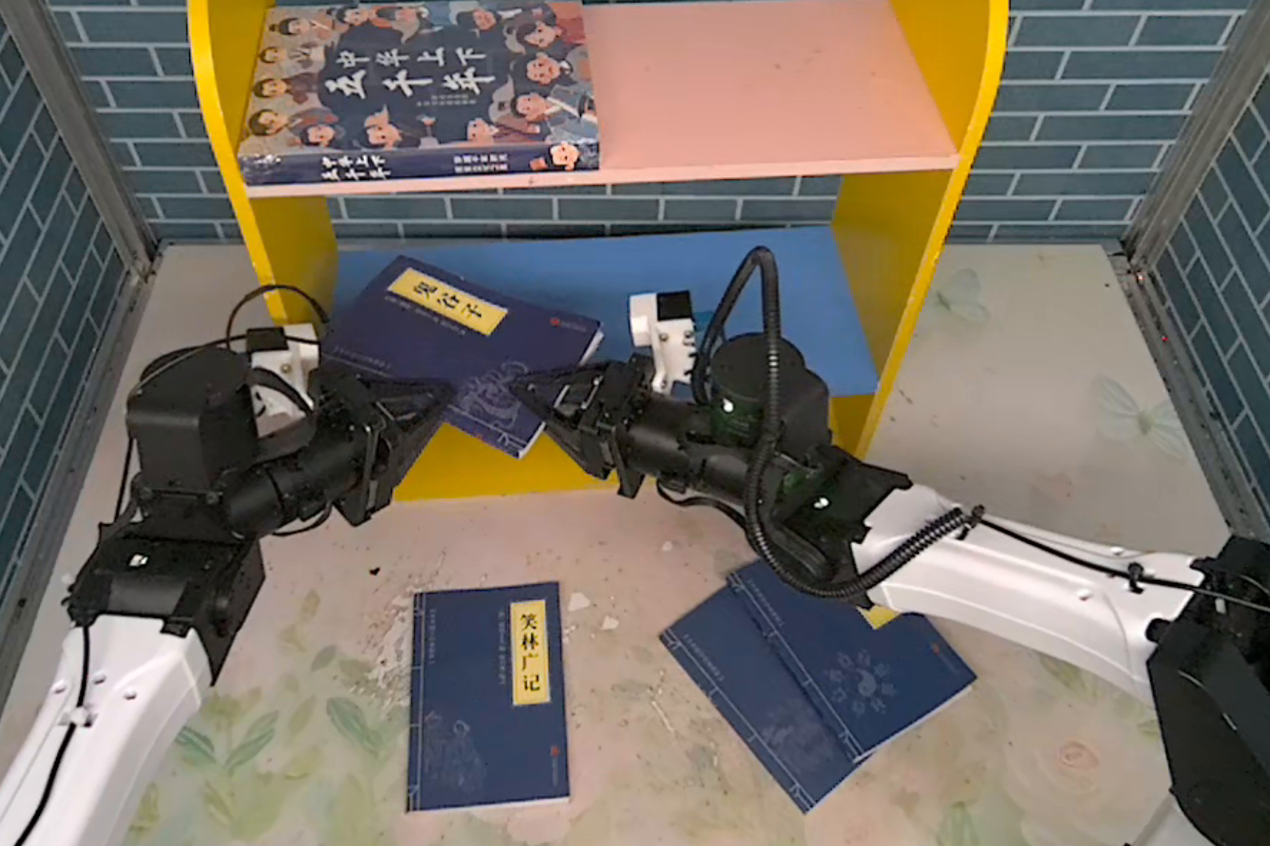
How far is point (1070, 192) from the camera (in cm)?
123.7
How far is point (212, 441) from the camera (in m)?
0.583
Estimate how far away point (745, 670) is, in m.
0.905
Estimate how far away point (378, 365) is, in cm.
76.9
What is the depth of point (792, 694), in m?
0.886
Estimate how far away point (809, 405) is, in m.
0.622
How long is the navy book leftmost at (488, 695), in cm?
19.0
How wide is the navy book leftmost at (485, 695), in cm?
13.2
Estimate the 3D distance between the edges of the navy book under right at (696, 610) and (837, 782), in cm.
18.0
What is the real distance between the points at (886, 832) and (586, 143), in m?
0.584
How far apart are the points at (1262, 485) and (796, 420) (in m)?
0.736
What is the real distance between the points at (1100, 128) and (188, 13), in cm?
95.4
